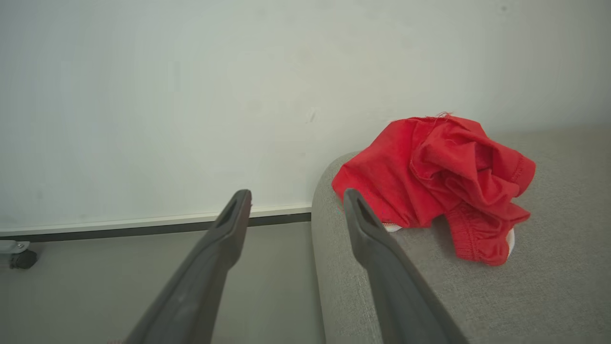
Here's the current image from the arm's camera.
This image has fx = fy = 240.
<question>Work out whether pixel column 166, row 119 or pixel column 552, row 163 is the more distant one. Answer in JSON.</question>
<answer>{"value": "pixel column 166, row 119"}</answer>
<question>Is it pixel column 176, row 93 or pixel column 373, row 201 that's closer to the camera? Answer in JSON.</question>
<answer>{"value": "pixel column 373, row 201"}</answer>
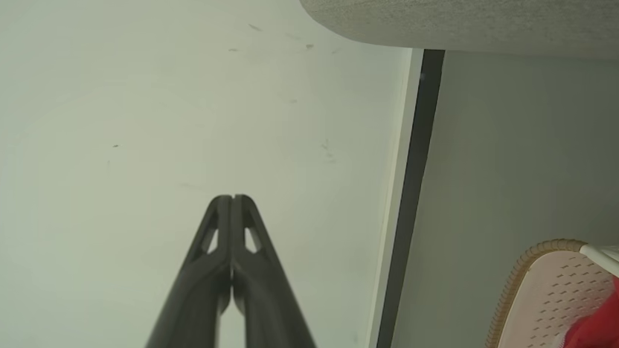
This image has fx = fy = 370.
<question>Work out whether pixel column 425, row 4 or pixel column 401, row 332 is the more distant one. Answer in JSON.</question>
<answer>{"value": "pixel column 401, row 332"}</answer>
